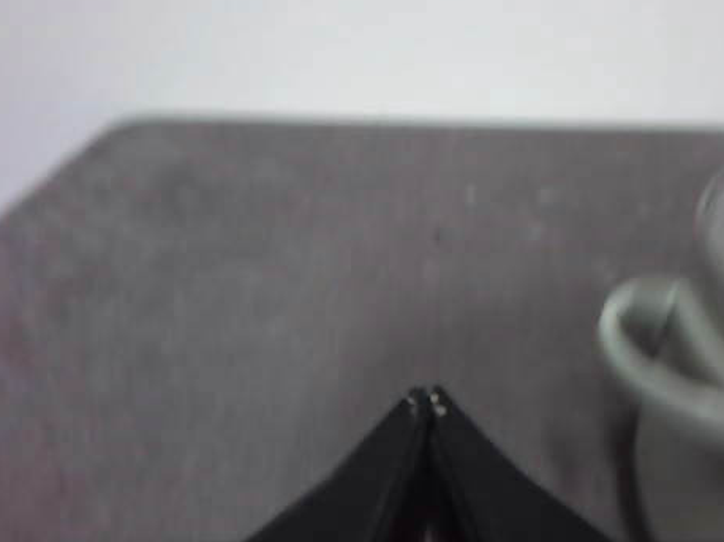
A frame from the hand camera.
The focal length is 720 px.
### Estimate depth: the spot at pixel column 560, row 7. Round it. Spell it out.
Seventy-one centimetres.

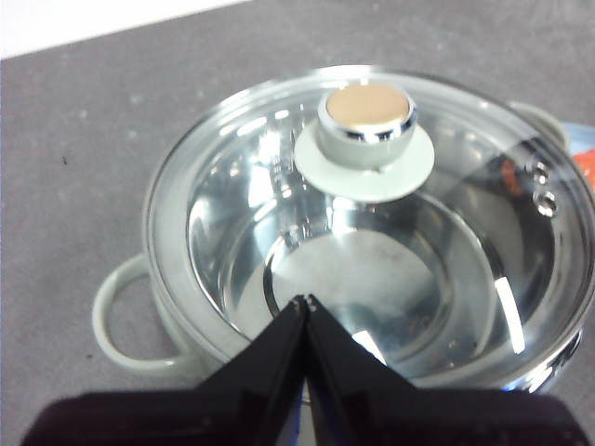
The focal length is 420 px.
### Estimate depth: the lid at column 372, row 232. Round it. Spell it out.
Thirty centimetres.

